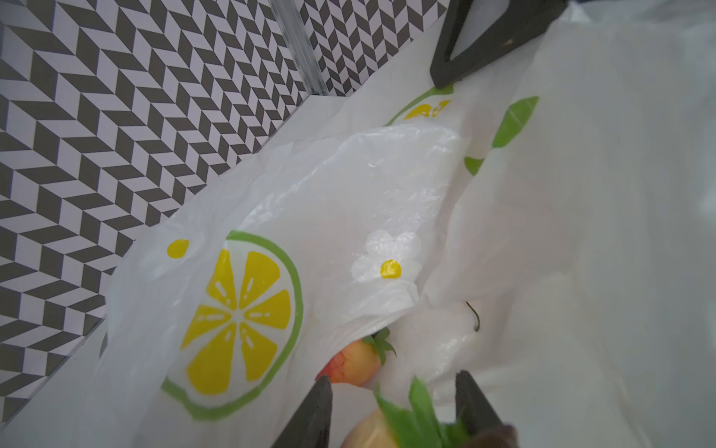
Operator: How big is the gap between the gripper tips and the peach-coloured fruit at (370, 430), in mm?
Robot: 15 mm.
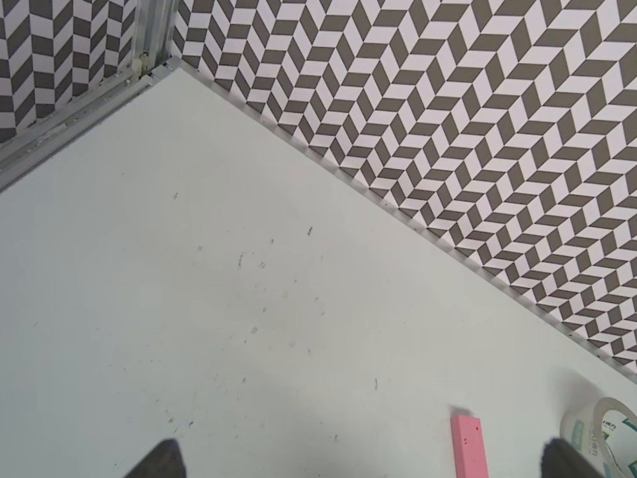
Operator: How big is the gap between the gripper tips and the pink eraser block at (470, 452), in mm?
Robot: 399 mm.
